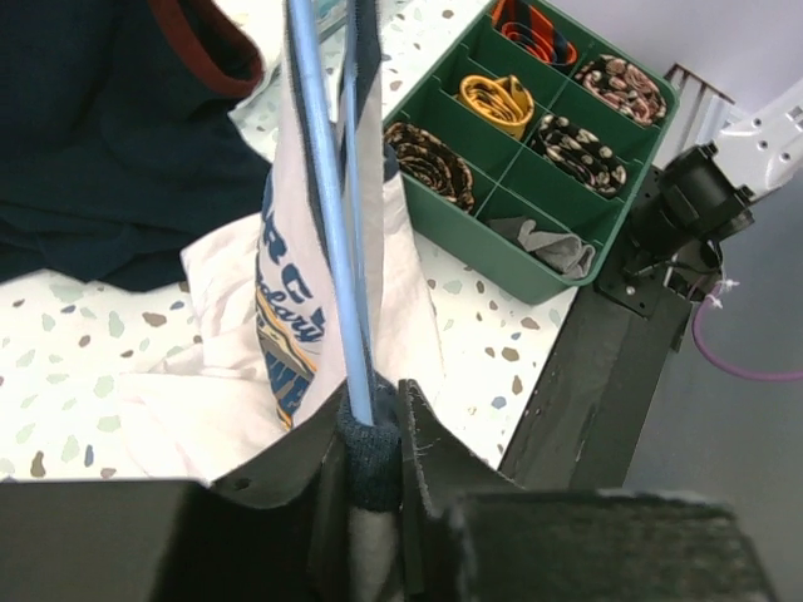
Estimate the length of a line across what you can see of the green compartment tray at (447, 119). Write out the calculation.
Actual size ~ 23.5 cm
Edge pixels: (424, 78), (626, 213)
Size in pixels = sqrt((626 - 424)**2 + (213 - 78)**2) = 243 px
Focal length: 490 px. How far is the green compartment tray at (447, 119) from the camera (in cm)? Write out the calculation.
Depth = focal length * actual size / size in pixels = 490 * 23.5 / 243 = 47.4 cm
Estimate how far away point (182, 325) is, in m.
0.42
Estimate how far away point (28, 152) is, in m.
0.35
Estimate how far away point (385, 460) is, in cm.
9.6
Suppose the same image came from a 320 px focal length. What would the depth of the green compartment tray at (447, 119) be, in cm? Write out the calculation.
Depth = focal length * actual size / size in pixels = 320 * 23.5 / 243 = 30.9 cm
